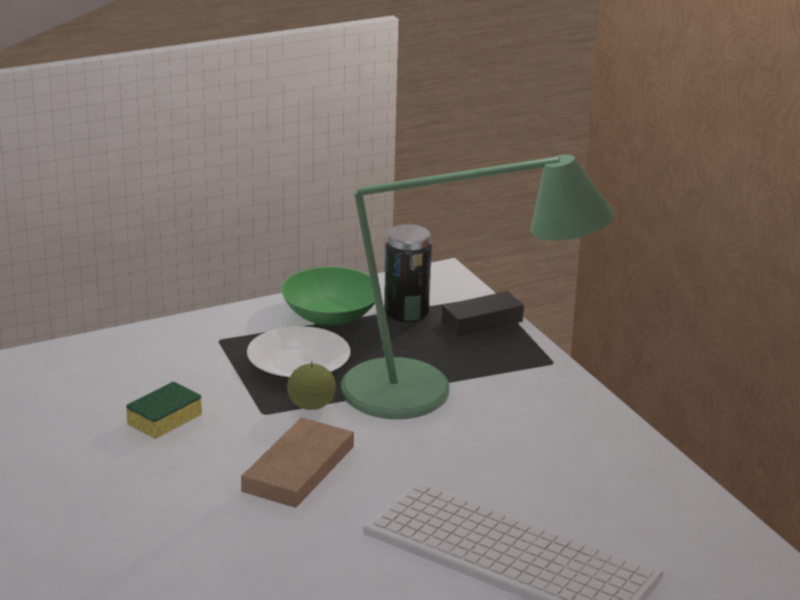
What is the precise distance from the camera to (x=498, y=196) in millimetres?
5376

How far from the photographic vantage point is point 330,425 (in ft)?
7.951

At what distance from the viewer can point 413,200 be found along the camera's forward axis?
5334 millimetres

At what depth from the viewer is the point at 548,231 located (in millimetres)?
2335

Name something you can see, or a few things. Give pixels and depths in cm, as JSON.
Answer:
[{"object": "jar", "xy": [407, 273], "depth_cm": 270.3}, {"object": "block", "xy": [482, 313], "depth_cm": 271.7}]

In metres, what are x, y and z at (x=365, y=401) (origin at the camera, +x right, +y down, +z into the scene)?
(-0.049, 0.144, 2.497)

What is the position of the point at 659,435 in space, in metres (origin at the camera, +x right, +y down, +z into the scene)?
(0.365, 0.190, 2.472)

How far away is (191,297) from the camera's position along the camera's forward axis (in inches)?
120.25

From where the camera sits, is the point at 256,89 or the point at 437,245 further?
the point at 437,245

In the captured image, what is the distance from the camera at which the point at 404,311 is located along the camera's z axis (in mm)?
2734

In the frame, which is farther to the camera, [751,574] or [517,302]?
[517,302]

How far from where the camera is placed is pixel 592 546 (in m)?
2.208

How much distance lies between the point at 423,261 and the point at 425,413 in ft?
0.993

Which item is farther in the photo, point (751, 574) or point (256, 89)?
point (256, 89)

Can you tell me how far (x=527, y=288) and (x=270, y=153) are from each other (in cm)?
193.1

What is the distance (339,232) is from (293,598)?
112.4 centimetres

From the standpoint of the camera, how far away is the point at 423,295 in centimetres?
273.2

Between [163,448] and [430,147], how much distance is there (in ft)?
11.143
